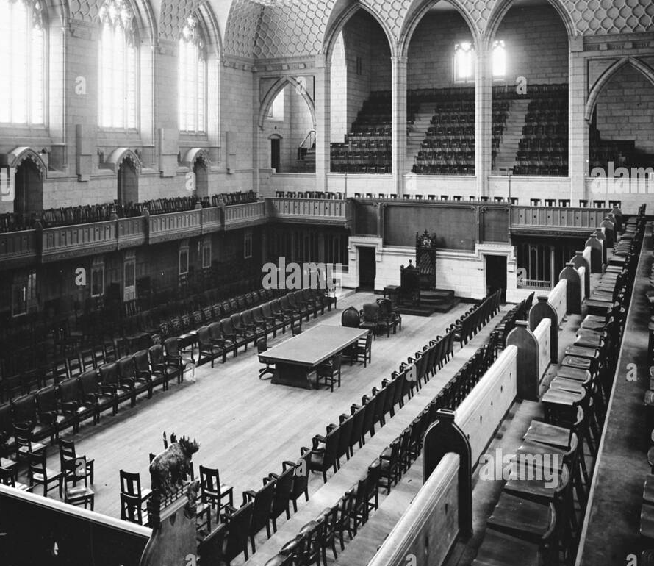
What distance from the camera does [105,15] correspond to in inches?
838

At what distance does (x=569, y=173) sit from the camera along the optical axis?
2470 centimetres

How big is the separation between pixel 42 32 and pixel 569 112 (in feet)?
51.1

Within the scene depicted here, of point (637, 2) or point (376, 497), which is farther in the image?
point (637, 2)

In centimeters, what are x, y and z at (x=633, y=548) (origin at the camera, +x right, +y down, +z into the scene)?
(191, 165, 483)

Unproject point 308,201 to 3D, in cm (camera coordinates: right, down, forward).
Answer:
(-63, -281, 2710)

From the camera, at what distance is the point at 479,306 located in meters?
20.1

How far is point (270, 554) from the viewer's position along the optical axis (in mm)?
8556

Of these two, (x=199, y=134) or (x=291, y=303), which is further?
(x=199, y=134)

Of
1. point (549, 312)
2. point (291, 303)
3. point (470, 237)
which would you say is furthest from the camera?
point (470, 237)

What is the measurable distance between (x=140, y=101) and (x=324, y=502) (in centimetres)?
1616

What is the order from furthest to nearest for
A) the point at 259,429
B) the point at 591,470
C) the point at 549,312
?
the point at 259,429 > the point at 549,312 > the point at 591,470

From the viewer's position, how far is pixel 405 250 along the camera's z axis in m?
26.2

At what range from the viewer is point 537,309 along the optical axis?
11.0 m

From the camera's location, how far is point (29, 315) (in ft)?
57.3

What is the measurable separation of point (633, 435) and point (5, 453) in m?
8.03

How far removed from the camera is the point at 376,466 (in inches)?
350

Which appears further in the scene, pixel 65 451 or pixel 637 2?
pixel 637 2

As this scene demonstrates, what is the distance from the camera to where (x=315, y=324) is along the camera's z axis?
21.2m

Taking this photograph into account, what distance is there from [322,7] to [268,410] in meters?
17.5

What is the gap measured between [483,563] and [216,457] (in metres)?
7.42

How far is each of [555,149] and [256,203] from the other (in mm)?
10155

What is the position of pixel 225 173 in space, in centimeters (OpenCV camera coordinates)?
(-351, -378, 2698)
